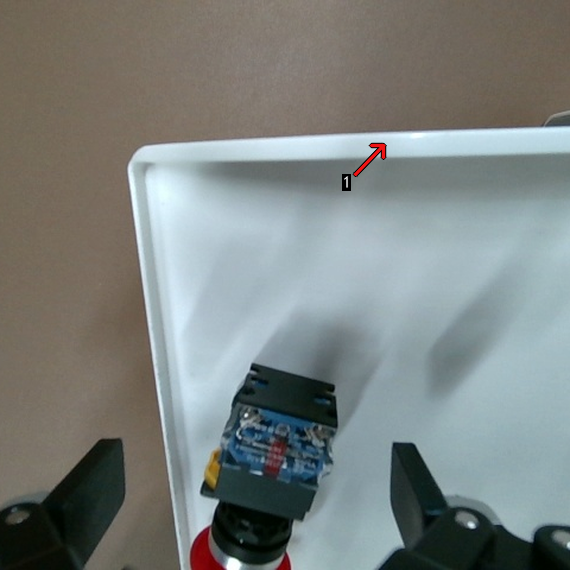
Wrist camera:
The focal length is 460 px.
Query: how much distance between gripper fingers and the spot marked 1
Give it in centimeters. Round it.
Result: ~11 cm.
